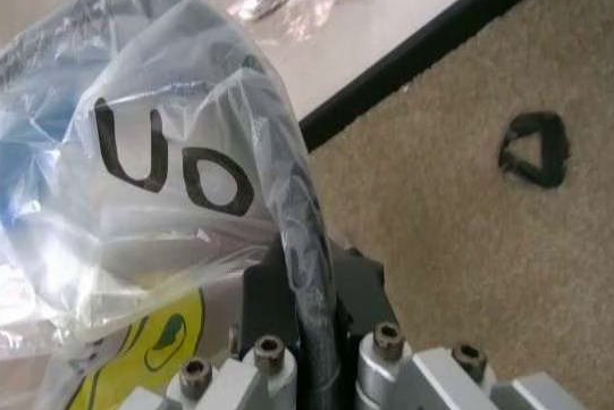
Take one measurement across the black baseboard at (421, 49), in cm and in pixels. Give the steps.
Real size ~ 4.4 cm
Endpoints: (412, 35), (432, 64)
Size in pixels = sqrt((432 - 412)**2 + (64 - 35)**2) = 35 px
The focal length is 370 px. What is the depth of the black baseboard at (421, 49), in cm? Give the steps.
Depth = focal length * real size / size in pixels = 370 * 4.4 / 35 = 46.5 cm
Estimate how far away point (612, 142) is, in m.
0.344
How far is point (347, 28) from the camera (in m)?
0.420
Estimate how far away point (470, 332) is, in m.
0.384
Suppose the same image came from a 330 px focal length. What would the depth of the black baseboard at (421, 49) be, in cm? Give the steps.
Depth = focal length * real size / size in pixels = 330 * 4.4 / 35 = 41.5 cm
